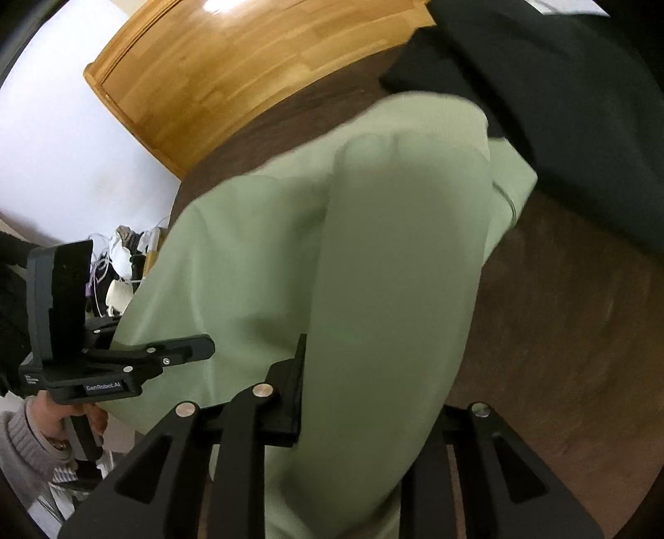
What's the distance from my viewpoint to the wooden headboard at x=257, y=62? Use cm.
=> Its depth is about 36.8 cm.
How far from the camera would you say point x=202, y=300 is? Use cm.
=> About 15.2 cm.
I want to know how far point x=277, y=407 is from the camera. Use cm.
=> Maybe 7.1 cm.
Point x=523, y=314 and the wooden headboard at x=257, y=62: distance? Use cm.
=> 58.4 cm or so.
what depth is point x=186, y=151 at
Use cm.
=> Estimated at 47.8 cm.
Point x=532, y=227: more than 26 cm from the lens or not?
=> No
